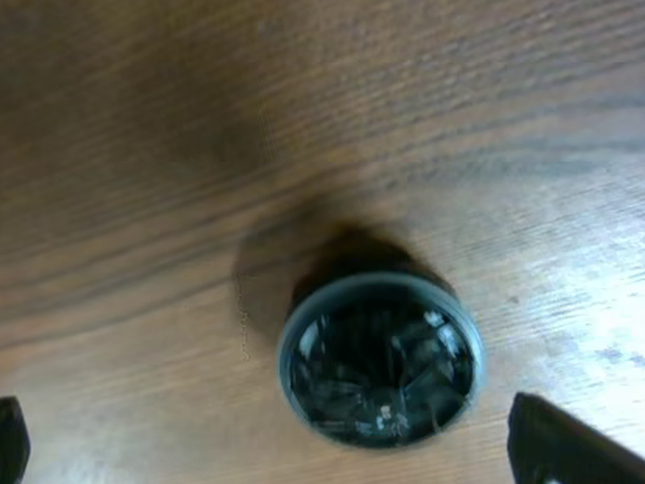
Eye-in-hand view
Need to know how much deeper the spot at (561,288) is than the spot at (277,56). 2.1 centimetres
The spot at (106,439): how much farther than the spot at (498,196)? 2.9 centimetres
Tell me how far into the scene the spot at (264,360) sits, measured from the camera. 15.7 centimetres
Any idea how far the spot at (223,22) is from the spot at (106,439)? 14.2 centimetres
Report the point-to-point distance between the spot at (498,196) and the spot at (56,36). 12.5 centimetres
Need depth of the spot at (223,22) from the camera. 12.5 centimetres
